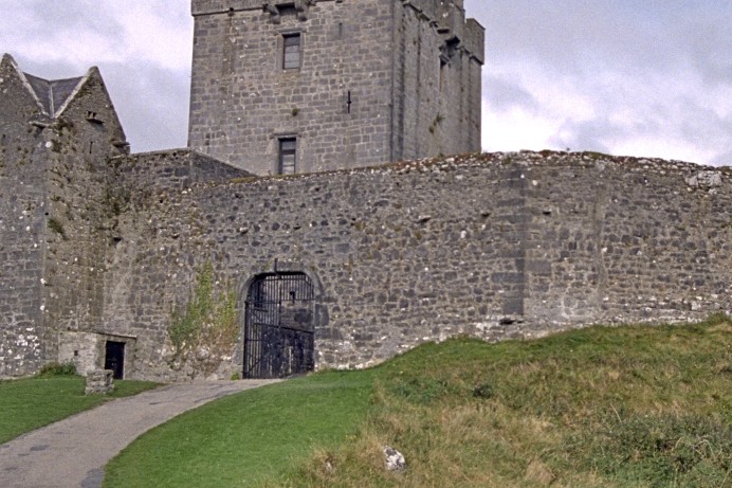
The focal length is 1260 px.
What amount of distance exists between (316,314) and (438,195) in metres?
4.27

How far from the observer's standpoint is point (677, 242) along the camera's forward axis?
29.4m

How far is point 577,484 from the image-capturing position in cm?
1967

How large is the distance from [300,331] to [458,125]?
15585 millimetres

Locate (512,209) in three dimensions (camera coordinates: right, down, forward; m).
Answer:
(3.41, -0.82, 29.23)

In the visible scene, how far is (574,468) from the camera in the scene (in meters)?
21.1

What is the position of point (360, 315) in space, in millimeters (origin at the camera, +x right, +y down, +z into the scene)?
(-135, 1727, 30562)

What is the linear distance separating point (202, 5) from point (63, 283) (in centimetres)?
1422

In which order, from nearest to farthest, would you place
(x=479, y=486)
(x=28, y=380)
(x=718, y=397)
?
(x=479, y=486) < (x=718, y=397) < (x=28, y=380)

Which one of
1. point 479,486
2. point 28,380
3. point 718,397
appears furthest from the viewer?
point 28,380

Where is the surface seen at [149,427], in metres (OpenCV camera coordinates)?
(-4.05, 3.42, 24.01)

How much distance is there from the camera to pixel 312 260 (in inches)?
1237

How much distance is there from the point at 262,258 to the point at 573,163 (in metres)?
8.29

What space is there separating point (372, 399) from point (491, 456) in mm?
3965

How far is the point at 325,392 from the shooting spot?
25715 millimetres

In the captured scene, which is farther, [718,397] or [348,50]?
[348,50]

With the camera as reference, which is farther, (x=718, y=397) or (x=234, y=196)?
(x=234, y=196)

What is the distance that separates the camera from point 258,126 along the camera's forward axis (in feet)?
139

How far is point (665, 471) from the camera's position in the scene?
20706mm

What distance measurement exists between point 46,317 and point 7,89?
6.24m

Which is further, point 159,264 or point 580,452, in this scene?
point 159,264

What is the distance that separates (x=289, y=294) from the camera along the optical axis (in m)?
32.5

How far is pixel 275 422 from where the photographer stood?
23.0m
